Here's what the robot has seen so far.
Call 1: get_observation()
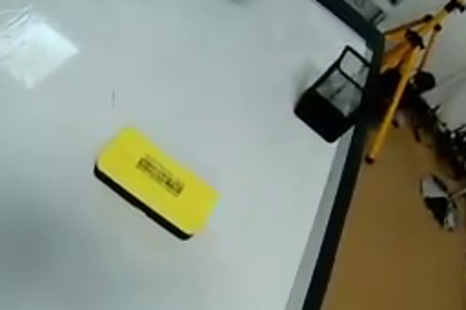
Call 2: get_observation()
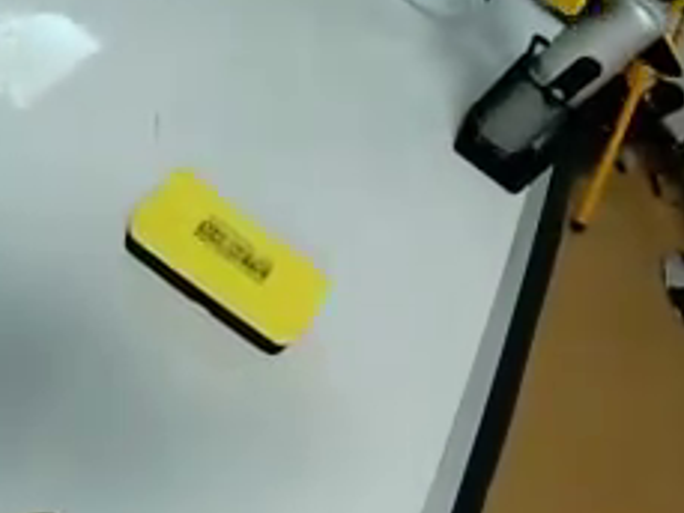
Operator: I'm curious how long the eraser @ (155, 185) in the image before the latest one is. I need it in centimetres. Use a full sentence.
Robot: The longest measurement of the eraser @ (155, 185) in the image before the latest one is around 11.2 centimeters.
